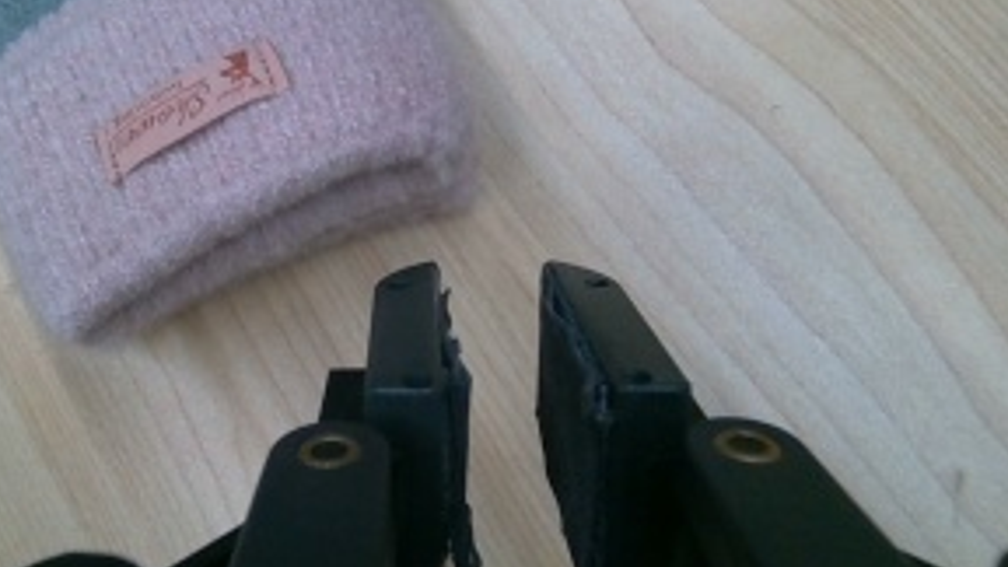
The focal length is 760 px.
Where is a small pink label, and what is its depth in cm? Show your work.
Location: (243, 75)
Edges: (102, 155), (279, 56)
Apparent size = √((279 - 102)² + (155 - 56)²) = 203 px
True size ≈ 3.3 cm
Distance from the camera = focal length × true size / apparent size = 760 × 3.3 / 203 = 12.4 cm
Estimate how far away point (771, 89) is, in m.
0.152
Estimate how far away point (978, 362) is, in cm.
14.0
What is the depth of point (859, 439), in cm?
13.9
